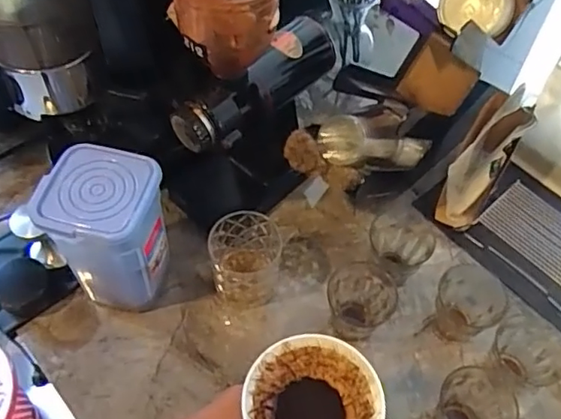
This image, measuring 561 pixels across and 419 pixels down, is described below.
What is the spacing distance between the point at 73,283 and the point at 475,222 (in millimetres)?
512

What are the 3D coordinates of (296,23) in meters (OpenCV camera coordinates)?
(0.019, -0.225, 0.689)

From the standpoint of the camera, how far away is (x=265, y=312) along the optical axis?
710mm

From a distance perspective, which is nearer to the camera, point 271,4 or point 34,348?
point 271,4

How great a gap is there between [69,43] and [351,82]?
1.044ft

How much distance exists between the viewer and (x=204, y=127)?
0.616 metres

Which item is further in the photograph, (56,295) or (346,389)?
(56,295)

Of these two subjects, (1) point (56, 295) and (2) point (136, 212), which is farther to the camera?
(1) point (56, 295)

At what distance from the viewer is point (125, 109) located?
0.704 m

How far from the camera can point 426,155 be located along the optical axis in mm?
814

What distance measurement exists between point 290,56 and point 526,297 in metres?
0.425

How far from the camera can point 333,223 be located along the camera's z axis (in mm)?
779

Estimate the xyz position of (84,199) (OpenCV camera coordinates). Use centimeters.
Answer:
(-19.2, -1.0, 56.5)

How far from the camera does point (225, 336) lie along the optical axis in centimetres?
68.3

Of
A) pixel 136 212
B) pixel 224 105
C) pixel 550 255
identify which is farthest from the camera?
pixel 550 255

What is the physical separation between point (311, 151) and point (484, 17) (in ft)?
0.948

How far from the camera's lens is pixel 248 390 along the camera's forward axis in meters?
0.470

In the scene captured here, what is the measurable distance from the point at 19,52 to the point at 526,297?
0.655 metres

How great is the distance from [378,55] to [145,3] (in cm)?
54.9

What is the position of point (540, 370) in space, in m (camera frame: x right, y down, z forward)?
(0.298, 0.185, 0.648)

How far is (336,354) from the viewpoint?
49.5 centimetres

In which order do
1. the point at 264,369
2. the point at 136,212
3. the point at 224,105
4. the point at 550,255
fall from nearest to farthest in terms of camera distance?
the point at 264,369
the point at 136,212
the point at 224,105
the point at 550,255

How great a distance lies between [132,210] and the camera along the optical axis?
557 mm
